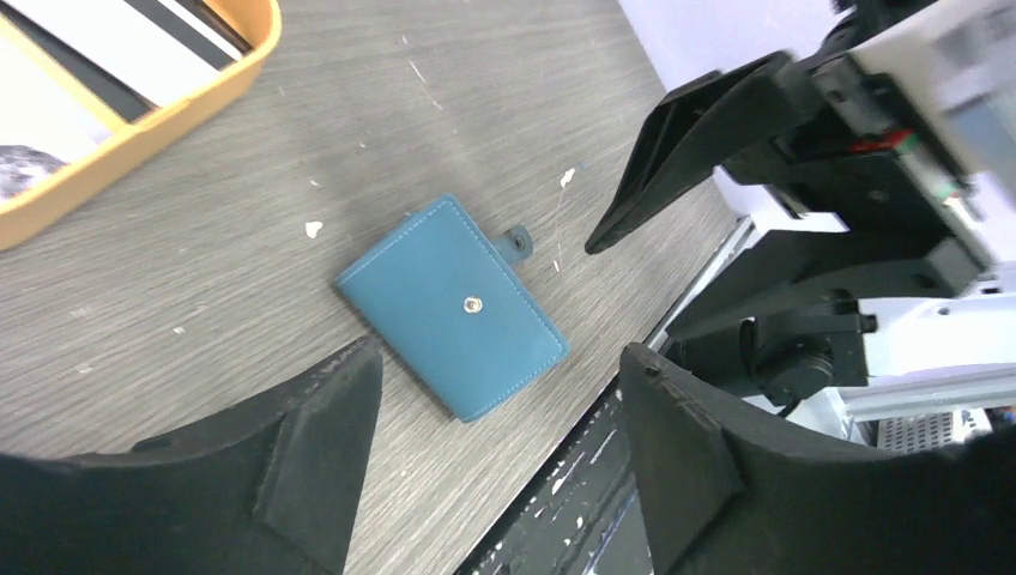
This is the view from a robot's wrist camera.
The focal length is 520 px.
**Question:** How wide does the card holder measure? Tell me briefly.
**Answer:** The card holder is approximately 10.2 centimetres in width.

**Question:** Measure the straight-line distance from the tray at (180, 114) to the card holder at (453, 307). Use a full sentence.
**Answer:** Taking depth into account, the tray and the card holder are 14.3 centimetres apart.

